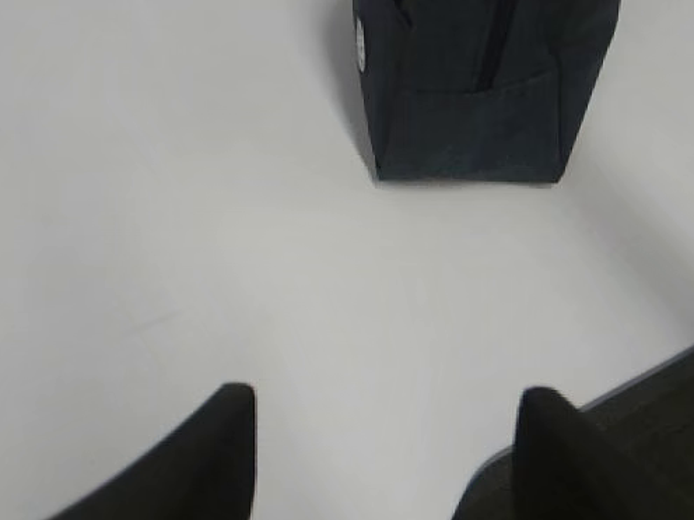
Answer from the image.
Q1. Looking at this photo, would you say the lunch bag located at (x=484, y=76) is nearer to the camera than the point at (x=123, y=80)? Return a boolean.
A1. true

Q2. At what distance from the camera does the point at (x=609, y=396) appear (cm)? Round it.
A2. 39 cm

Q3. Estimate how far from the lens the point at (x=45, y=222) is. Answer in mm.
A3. 467 mm

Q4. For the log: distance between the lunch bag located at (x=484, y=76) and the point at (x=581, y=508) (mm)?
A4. 330 mm

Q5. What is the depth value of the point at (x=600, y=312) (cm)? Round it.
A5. 41 cm

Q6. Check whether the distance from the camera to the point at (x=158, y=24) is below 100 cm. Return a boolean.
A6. true

